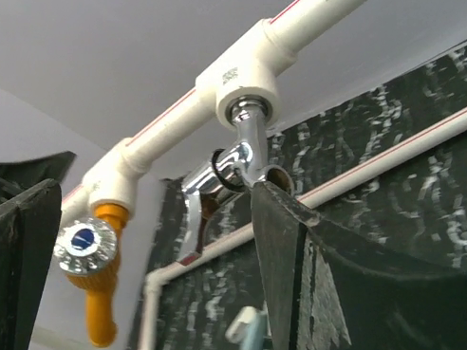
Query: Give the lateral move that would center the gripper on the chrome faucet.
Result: Right by 40 mm
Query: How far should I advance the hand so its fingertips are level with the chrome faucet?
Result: Around 44 mm
